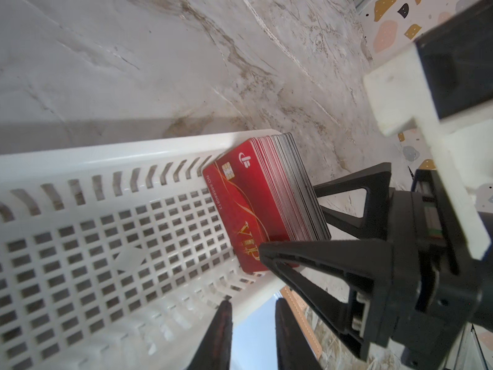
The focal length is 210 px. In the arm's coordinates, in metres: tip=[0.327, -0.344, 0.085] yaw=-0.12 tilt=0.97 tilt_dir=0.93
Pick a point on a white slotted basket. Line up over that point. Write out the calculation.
White slotted basket: pixel (122, 153)
Spot straight below the gripper: (199, 295)
Offset right in the image: about -0.061 m
Offset up in the image: about 0.066 m
Image right, in the arm's axes = (cos(yaw), sin(yaw)) = (cos(-0.12), sin(-0.12)) = (0.993, -0.120)
Image up, in the arm's axes = (-sin(yaw), cos(yaw)) = (0.120, 0.993)
Move = offset right * image right + offset up * image up = -0.061 * (0.993, -0.120) + 0.066 * (0.120, 0.993) = (-0.053, 0.073) m
Target = tip + move = (0.327, -0.344) + (-0.053, 0.073) = (0.274, -0.271) m
Distance to move = sqrt((-0.053)^2 + 0.073^2) = 0.090 m
Lined up before moving (within 0.02 m)? 0.090 >= 0.02, so no
